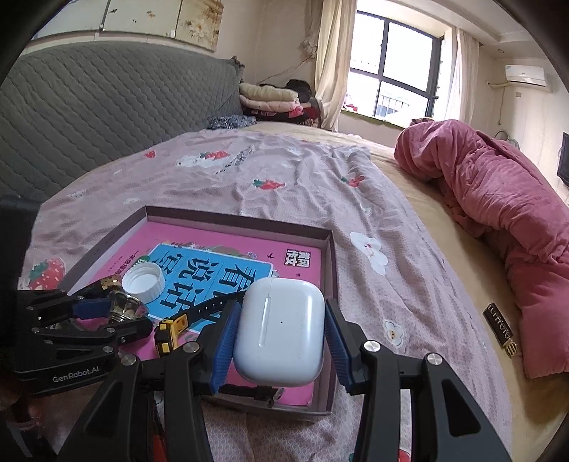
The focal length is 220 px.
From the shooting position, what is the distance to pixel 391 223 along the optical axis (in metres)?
0.366

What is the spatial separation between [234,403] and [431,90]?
13.025ft

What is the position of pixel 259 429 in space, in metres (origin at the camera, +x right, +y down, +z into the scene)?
(-0.017, 0.136, 0.122)

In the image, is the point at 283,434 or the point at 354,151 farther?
the point at 354,151

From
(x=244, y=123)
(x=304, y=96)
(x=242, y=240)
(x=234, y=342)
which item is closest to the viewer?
(x=234, y=342)

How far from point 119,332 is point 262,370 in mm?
118

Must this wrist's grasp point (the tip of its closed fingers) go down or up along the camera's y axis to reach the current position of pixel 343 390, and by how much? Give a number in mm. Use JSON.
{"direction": "down", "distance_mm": 77}

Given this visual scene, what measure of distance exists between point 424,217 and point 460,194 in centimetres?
18.7

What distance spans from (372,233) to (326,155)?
456 millimetres

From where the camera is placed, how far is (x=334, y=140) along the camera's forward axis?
1119 mm

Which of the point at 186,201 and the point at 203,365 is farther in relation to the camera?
the point at 186,201

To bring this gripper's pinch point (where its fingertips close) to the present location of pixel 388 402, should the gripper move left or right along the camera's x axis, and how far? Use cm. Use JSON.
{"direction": "right", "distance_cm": 3.0}

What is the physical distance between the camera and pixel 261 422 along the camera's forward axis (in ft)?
0.413

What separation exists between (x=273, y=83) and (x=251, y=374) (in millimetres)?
2875

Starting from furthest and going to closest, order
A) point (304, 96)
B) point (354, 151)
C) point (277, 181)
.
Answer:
point (304, 96)
point (354, 151)
point (277, 181)

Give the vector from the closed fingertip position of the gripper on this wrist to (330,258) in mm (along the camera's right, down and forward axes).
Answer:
(55, -25, 122)

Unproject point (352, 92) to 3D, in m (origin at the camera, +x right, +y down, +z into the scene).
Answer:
(1.056, -2.348, 2.530)

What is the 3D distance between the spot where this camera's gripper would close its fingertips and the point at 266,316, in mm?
30

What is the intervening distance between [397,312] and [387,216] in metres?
0.232

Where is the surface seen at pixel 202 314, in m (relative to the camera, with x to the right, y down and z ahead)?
(-0.070, 0.058, 0.179)

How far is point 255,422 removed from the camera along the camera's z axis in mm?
125

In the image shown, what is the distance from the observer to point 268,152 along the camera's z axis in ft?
2.131

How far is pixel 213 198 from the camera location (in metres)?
0.402

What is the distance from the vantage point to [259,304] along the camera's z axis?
0.345 feet

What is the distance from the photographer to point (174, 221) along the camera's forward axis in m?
0.309

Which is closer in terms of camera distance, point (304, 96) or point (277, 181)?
point (277, 181)

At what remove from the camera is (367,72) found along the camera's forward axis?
227.6 centimetres
